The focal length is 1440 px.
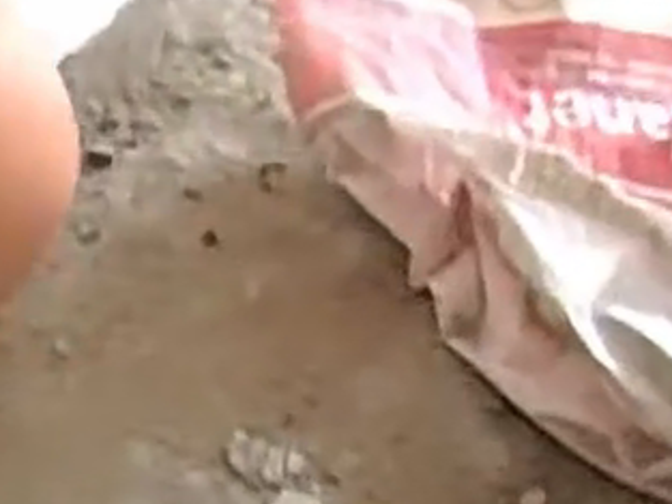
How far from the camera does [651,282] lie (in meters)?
0.688

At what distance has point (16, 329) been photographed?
0.832 metres

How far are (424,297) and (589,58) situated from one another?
168 millimetres

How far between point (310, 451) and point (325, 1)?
245mm

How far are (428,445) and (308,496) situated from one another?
7.3 centimetres

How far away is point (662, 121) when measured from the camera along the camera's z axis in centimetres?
85.2

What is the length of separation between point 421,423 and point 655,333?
16.0 cm

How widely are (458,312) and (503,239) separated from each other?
14.1cm

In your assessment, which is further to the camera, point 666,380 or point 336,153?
point 336,153

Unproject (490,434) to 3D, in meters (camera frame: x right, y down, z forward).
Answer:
(0.083, 0.097, 0.765)

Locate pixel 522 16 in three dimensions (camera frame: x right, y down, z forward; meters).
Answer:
(0.110, -0.138, 0.866)

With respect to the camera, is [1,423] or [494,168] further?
[1,423]

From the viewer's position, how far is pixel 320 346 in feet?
2.682

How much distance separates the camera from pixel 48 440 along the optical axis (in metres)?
0.775

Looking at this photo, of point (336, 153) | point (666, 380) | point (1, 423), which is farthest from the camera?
point (336, 153)

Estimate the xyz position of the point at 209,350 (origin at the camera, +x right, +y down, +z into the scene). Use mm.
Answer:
(-72, 56, 817)

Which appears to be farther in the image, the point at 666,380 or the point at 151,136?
the point at 151,136

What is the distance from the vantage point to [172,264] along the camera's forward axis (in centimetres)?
86.4

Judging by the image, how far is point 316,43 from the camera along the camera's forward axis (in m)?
0.783

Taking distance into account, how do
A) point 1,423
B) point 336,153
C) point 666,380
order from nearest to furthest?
point 666,380 < point 1,423 < point 336,153

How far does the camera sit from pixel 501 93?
84.1 cm

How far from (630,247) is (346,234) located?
224mm

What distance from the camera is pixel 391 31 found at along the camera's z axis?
81.2cm
